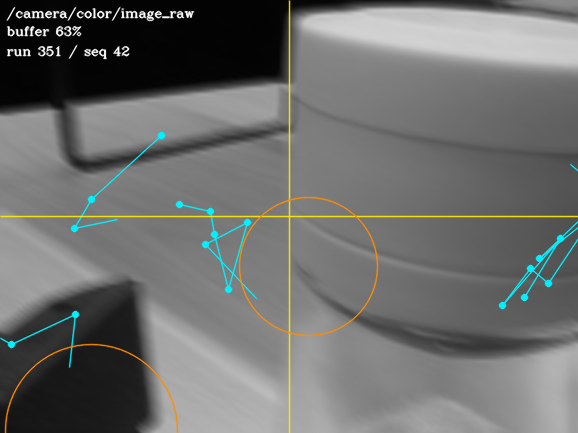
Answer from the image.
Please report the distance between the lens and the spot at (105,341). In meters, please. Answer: Estimated at 0.08 m.
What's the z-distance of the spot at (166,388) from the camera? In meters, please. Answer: Close to 0.24 m.
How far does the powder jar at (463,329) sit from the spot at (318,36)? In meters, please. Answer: That's roughly 0.04 m.
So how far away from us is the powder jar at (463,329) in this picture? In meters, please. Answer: The powder jar at (463,329) sits about 0.08 m away.
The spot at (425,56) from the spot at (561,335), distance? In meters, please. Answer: approx 0.04 m
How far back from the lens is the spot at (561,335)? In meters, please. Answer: Approximately 0.09 m.
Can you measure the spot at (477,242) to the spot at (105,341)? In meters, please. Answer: Around 0.05 m, point to point.
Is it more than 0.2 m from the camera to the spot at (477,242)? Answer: No.
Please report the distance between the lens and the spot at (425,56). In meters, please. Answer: 0.07 m or so.
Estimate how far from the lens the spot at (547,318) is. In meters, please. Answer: The spot at (547,318) sits about 0.08 m away.
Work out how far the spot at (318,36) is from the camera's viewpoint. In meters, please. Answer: Estimated at 0.08 m.
